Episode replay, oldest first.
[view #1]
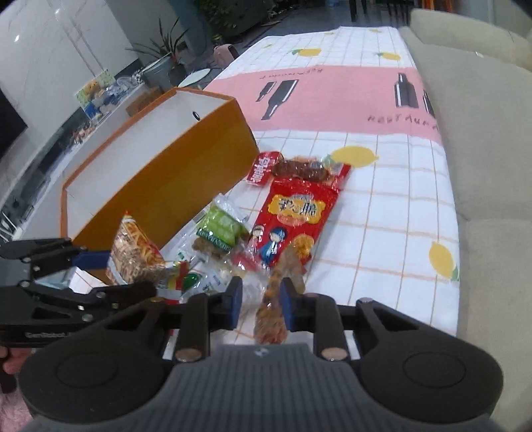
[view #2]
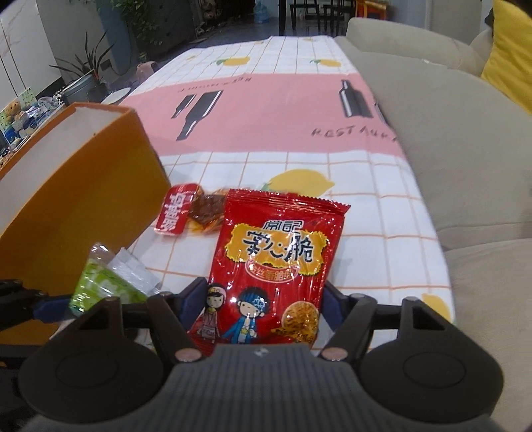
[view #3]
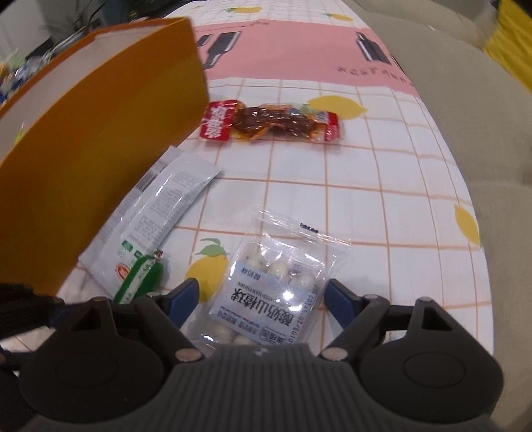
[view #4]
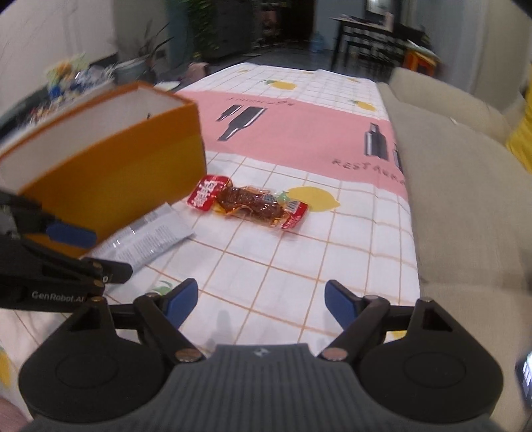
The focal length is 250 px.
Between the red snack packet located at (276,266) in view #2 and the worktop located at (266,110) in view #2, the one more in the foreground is the red snack packet.
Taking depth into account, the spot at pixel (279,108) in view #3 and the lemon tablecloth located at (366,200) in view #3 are 12.8 centimetres apart.
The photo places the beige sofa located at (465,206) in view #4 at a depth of 31.6 centimetres.
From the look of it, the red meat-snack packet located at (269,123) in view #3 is 21.7 centimetres from the camera.
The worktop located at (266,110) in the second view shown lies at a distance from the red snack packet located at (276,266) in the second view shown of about 30.7 centimetres.
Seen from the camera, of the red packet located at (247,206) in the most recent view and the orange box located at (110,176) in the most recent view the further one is the red packet.
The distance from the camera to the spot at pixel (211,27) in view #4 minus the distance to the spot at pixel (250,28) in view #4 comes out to -78.2 centimetres.
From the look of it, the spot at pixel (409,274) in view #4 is 22.9 centimetres from the camera.
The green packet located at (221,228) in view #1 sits 27.1 centimetres from the camera.
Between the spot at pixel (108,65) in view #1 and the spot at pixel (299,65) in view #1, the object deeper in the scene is the spot at pixel (108,65) in view #1.
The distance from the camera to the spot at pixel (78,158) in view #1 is 122.7 centimetres.
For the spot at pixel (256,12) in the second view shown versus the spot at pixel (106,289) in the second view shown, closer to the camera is the spot at pixel (106,289) in the second view shown.
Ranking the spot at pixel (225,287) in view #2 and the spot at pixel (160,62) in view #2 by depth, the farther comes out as the spot at pixel (160,62) in view #2.
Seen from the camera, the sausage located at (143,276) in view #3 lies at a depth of 15.0 centimetres.
